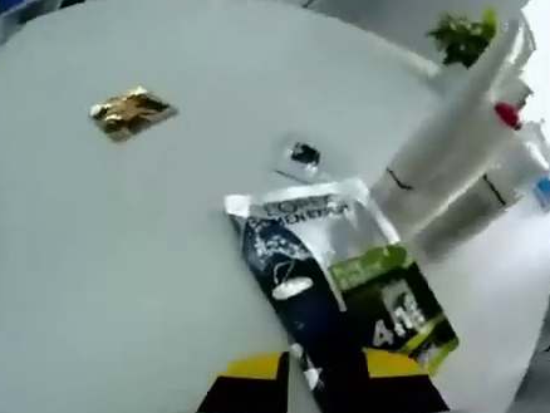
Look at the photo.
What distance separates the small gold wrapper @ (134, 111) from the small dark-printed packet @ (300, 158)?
15.6 centimetres
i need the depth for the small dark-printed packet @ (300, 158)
22.0 centimetres
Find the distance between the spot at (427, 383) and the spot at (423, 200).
16.0 centimetres
